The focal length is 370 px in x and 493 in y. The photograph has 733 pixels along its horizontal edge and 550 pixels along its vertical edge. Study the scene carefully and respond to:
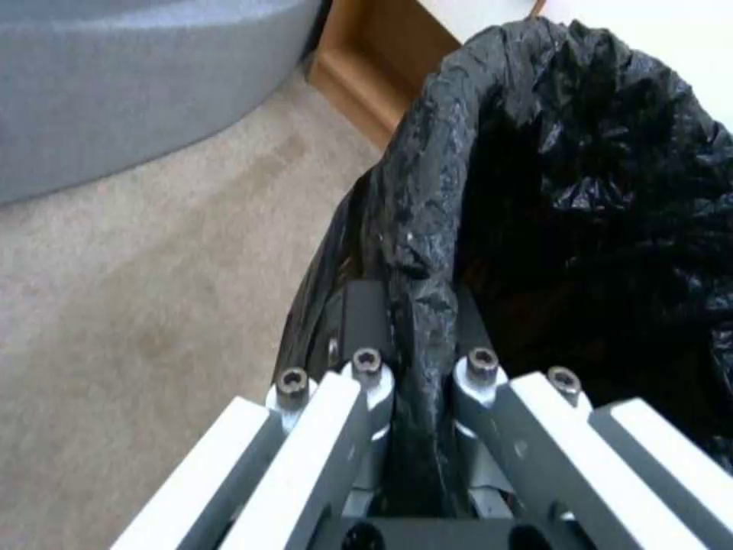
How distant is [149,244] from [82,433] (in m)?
0.211

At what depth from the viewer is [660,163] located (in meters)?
0.184

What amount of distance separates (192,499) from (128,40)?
500 mm

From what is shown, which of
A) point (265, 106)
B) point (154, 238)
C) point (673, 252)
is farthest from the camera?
point (265, 106)

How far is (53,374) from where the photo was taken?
383 millimetres

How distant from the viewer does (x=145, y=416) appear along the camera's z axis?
408 mm

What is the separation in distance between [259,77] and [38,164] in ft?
1.276

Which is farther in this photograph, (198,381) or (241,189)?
(241,189)

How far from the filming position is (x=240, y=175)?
0.680 m

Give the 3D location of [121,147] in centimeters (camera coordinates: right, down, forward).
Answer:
(-34.1, -13.1, 51.3)

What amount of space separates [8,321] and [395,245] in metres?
0.472

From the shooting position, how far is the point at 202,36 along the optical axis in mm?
519

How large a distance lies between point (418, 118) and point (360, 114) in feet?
2.879

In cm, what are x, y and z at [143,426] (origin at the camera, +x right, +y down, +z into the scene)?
(-24.2, 12.4, 40.1)

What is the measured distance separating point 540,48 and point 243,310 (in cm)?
47.0

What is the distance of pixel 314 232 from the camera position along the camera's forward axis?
703 mm

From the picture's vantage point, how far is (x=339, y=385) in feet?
0.282

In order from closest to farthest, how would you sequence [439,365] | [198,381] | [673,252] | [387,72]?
[439,365] → [673,252] → [198,381] → [387,72]

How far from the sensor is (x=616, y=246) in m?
0.216

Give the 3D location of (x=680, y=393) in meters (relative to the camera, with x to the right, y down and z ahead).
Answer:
(0.185, 0.052, 0.217)

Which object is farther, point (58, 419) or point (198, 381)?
point (198, 381)

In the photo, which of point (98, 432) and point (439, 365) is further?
point (98, 432)

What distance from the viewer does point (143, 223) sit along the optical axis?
0.527 metres
